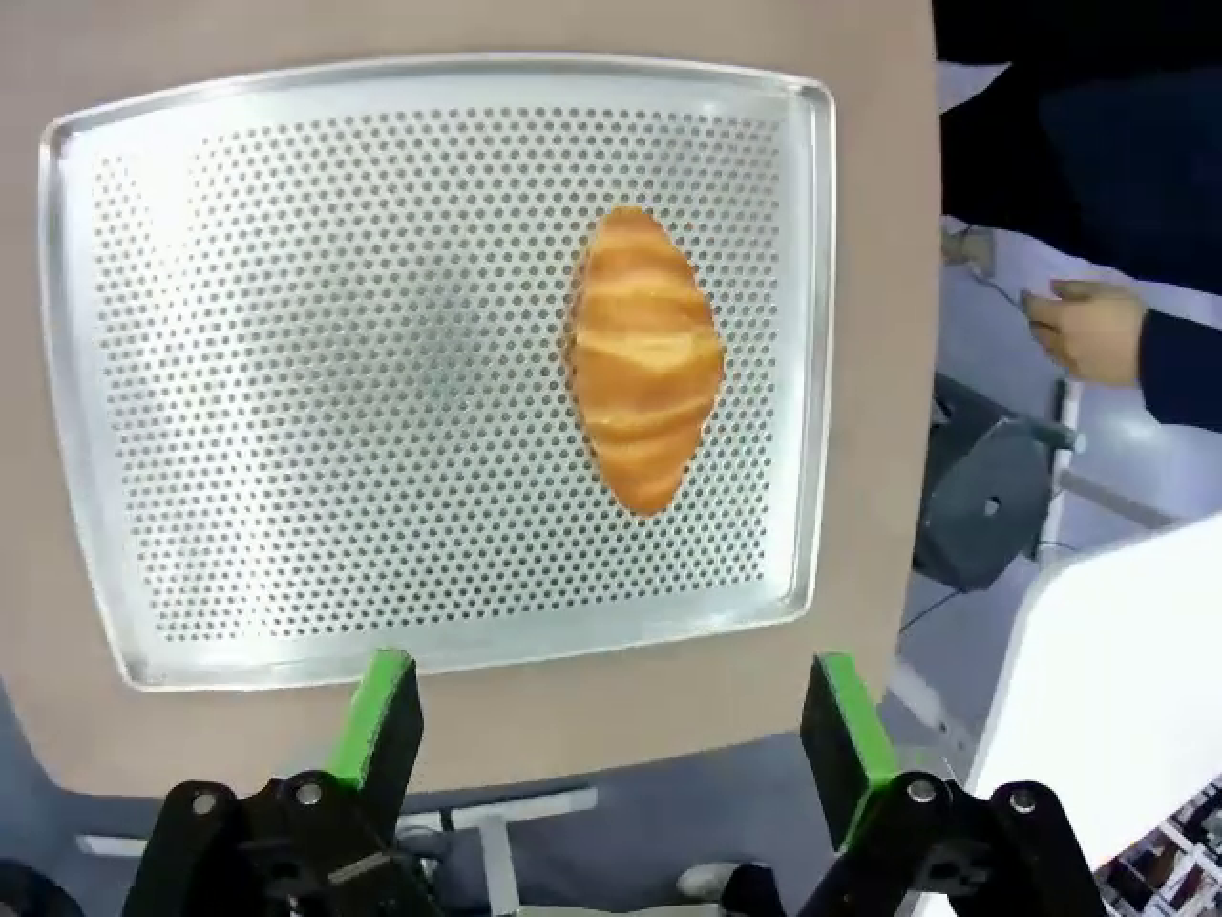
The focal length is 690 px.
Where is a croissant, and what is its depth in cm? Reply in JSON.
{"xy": [648, 358], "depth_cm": 29.0}
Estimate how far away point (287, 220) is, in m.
0.281
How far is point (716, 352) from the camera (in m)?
0.307
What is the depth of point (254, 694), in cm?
34.4
